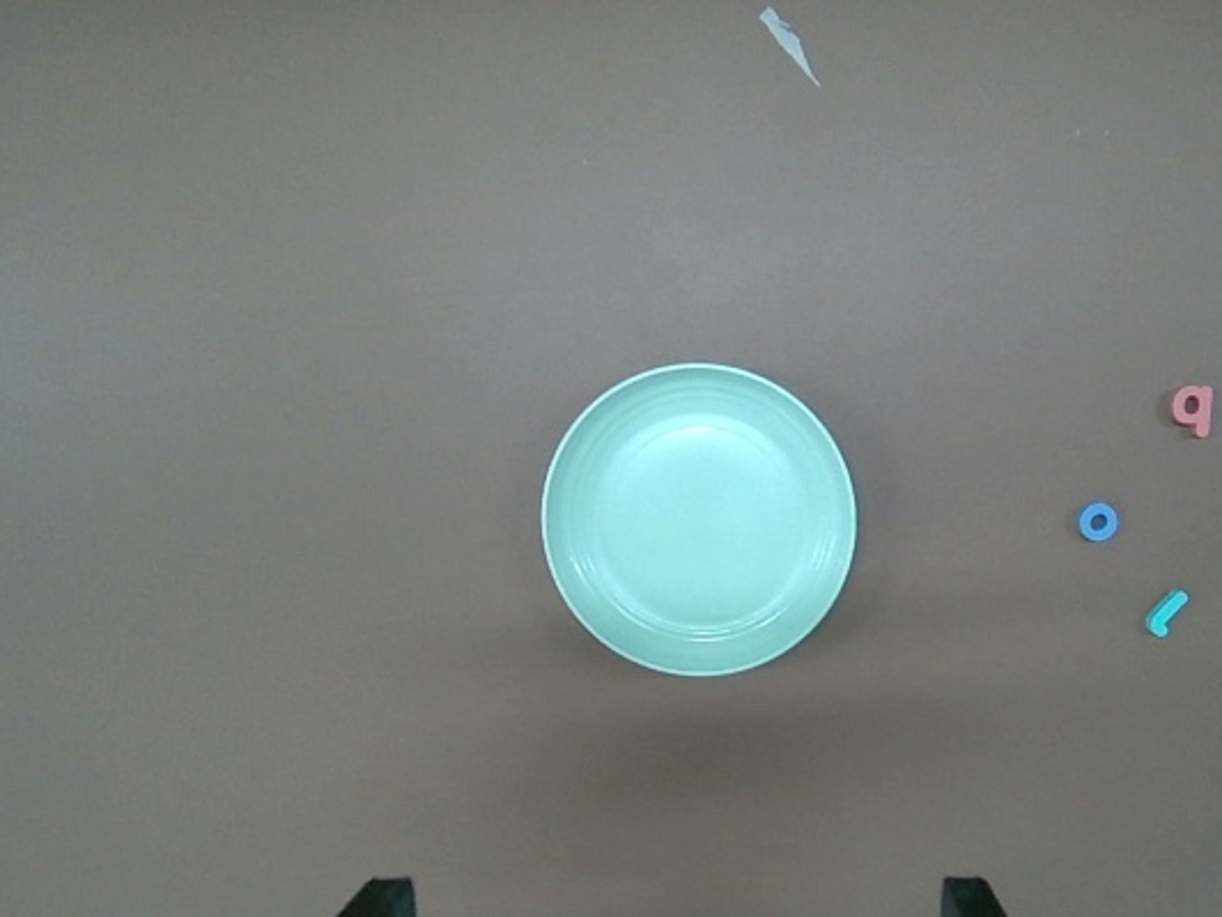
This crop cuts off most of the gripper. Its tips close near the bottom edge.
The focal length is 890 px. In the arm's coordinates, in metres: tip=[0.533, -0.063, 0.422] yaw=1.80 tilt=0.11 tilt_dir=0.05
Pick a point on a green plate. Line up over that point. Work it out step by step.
Green plate: pixel (697, 499)
Going straight down, the gripper lands at: (734, 531)
Offset right in the picture ≈ -0.023 m
Offset up in the picture ≈ 0.021 m
Picture right, in the arm's axes = (cos(yaw), sin(yaw)) = (cos(1.80), sin(1.80)) = (-0.227, 0.974)
Picture up, in the arm's axes = (-sin(yaw), cos(yaw)) = (-0.974, -0.227)
Move = offset right × picture right + offset up × picture up = -0.023 × (-0.227, 0.974) + 0.021 × (-0.974, -0.227) = (-0.015, -0.027) m
New position = tip + move = (0.533, -0.063) + (-0.015, -0.027) = (0.518, -0.090) m
Length of the move = √((-0.015)² + (-0.027)²) = 0.031 m
Lined up already (within 0.02 m)? 0.031 ≥ 0.02, so no
